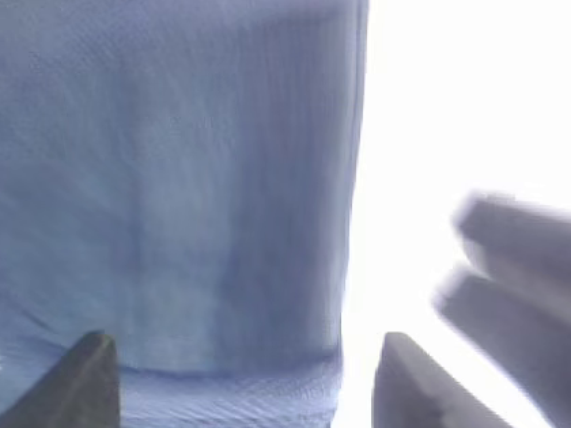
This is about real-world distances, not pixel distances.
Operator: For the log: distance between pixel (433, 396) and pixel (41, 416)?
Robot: 5.4 centimetres
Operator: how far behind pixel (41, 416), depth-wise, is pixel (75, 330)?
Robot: 8.8 centimetres
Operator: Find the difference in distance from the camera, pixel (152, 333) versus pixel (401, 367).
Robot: 6.7 centimetres
